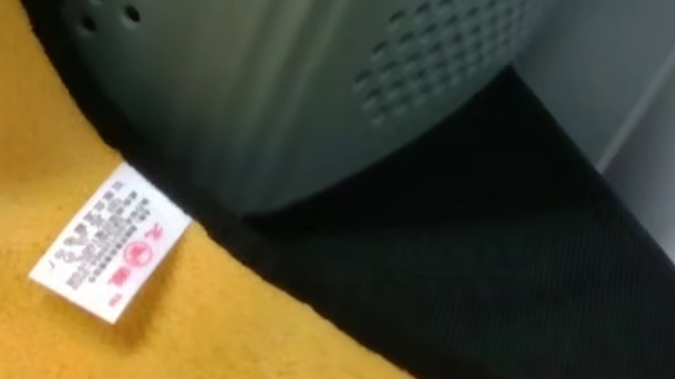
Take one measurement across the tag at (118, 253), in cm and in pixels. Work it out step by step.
True size ≈ 2.3 cm
Edge pixels: (74, 217), (148, 277)
Size in pixels = √((148 - 74)² + (277 - 217)²) = 95 px
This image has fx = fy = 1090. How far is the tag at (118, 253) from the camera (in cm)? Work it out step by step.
Depth = focal length × true size / size in pixels = 1090 × 2.3 / 95 = 26.4 cm
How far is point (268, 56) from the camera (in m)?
0.257
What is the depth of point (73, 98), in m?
0.270
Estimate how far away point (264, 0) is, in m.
0.247
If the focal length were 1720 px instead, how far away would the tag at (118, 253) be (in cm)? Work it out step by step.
Depth = focal length × true size / size in pixels = 1720 × 2.3 / 95 = 41.6 cm
